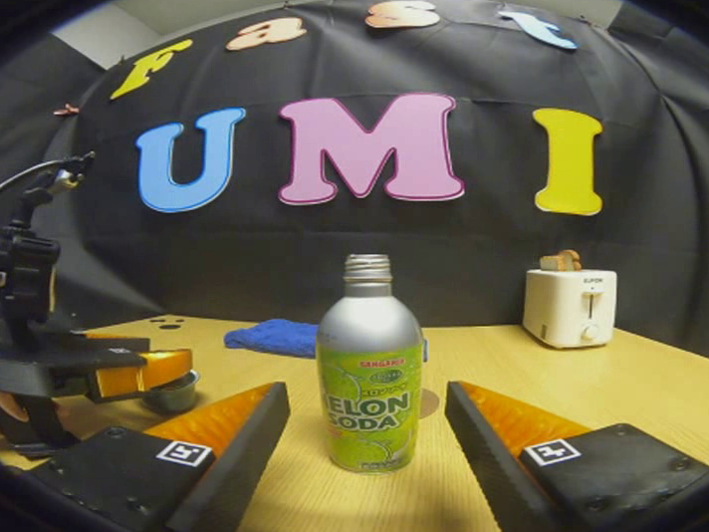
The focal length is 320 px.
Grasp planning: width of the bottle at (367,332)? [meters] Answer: 0.066
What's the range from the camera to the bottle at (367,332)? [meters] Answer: 0.181
